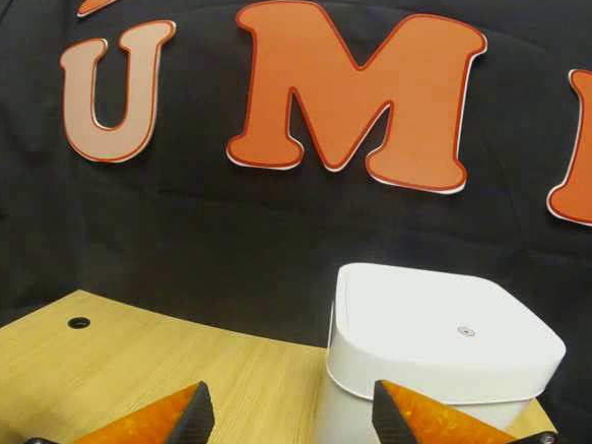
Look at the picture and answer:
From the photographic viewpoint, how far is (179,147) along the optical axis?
0.49 m

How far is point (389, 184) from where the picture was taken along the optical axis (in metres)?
0.45

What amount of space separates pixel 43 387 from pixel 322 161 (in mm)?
604

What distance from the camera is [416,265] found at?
1.600 ft

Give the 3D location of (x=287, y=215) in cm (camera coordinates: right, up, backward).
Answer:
(-1.2, 1.1, -49.8)

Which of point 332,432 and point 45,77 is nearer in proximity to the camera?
point 332,432

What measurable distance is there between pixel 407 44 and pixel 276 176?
11.53 inches

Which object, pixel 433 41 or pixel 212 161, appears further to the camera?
pixel 212 161

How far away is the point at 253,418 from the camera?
387mm

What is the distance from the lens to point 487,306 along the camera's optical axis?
26.7cm

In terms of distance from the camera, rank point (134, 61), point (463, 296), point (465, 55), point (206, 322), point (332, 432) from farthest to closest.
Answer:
point (206, 322)
point (134, 61)
point (465, 55)
point (463, 296)
point (332, 432)

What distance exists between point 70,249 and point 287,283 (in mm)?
528

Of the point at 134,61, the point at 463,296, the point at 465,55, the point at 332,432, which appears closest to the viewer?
the point at 332,432

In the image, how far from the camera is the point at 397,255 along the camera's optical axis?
0.49m

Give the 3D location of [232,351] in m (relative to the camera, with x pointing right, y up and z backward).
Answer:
(-0.121, -0.274, -0.558)

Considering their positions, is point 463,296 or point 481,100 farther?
point 481,100

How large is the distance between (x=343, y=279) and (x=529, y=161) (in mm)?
357

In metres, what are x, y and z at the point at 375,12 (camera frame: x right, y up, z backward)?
(0.110, 0.333, -0.353)

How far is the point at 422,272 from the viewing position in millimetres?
361

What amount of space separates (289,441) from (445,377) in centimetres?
29.7

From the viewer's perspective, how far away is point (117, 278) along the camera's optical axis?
0.64 meters

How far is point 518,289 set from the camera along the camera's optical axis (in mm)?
465

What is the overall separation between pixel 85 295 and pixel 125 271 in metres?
0.20
